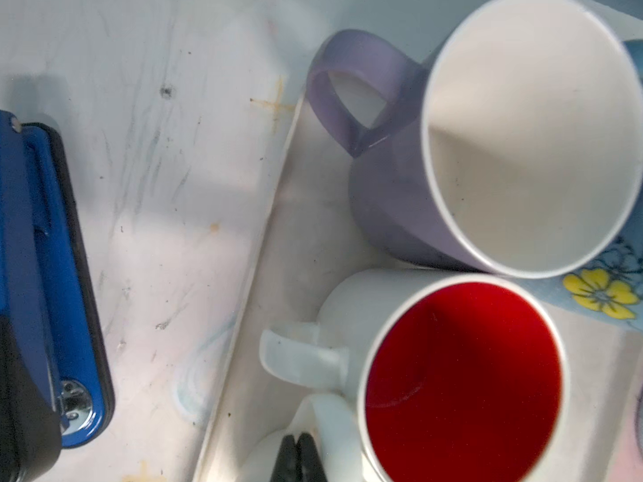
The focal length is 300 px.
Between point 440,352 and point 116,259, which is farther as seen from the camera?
point 440,352

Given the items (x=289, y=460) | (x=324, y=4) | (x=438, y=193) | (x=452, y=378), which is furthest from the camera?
(x=324, y=4)

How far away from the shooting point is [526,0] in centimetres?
11.1

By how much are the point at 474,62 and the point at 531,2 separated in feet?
0.079

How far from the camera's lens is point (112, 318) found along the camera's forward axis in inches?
6.04

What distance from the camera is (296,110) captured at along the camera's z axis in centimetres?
18.2

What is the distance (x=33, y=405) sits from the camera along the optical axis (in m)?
0.103

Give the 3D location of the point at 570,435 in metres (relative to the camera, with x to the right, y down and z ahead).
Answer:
(0.178, 0.131, 0.218)

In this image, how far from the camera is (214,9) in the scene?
0.176 m

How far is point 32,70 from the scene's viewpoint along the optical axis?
152mm

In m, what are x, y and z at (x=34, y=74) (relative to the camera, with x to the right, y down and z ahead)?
(-0.149, -0.081, 0.152)

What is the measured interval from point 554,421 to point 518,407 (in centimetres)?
1.3

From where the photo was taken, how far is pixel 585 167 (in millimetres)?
132

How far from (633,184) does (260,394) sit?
185mm

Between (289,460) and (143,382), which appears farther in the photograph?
(143,382)

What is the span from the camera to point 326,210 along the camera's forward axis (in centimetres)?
18.3

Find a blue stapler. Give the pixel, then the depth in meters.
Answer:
(9, 260), 0.109 meters

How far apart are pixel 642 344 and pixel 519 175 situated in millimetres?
193
